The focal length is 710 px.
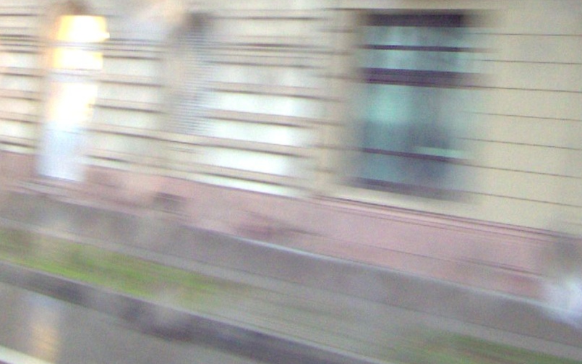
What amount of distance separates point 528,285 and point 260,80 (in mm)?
4943

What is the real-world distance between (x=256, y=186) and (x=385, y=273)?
2643 mm

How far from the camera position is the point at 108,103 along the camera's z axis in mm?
12753

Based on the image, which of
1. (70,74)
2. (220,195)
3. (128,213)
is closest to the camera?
(220,195)

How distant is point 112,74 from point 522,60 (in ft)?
23.4

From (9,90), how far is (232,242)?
21.0 ft

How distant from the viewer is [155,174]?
12411mm

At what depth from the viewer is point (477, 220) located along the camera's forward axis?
9.52m

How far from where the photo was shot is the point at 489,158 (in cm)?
947

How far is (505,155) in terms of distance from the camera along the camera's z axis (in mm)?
9363

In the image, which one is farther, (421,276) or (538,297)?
(421,276)

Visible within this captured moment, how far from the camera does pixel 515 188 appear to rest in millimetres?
9293

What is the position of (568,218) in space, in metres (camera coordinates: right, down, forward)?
(3.40, 0.42, 9.01)

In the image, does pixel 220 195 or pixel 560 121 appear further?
pixel 220 195

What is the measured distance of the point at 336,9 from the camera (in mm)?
10628

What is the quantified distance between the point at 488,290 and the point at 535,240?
2.71 feet

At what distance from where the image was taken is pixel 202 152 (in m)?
12.1

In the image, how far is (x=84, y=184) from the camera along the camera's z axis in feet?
42.3

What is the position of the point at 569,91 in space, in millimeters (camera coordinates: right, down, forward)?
(3416, -1077, 9007)

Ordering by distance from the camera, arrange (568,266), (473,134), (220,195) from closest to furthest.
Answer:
(568,266), (473,134), (220,195)

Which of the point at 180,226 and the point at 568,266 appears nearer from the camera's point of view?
the point at 568,266

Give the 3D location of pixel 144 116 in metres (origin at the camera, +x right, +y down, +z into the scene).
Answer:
(-2.60, -1.11, 12.44)

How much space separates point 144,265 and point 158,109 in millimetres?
4393
